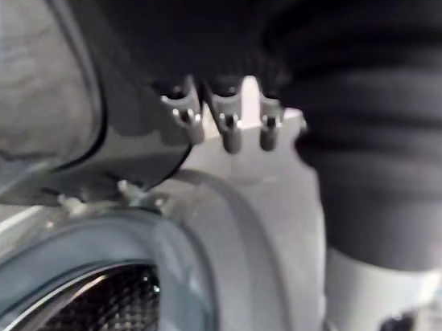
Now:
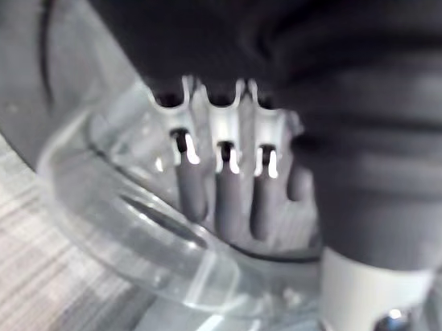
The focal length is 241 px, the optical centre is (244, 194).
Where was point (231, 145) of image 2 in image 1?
moved
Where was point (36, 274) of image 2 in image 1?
out of view
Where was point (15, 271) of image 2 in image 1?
out of view
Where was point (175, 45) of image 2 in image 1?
on the gripper
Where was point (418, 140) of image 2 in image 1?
on the gripper
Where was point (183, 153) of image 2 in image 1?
moved
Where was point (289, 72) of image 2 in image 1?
on the gripper
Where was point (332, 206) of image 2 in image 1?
on the gripper
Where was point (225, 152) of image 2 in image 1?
moved
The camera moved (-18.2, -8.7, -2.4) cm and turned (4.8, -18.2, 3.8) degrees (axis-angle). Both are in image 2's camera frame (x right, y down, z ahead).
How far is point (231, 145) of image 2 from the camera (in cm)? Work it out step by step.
Match in image 1: it moved, so can't triangulate
Depth by eye ≈ 15.1 cm
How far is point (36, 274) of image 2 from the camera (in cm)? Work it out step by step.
Match in image 1: out of view, so can't triangulate
Depth by eye ≈ 40.8 cm
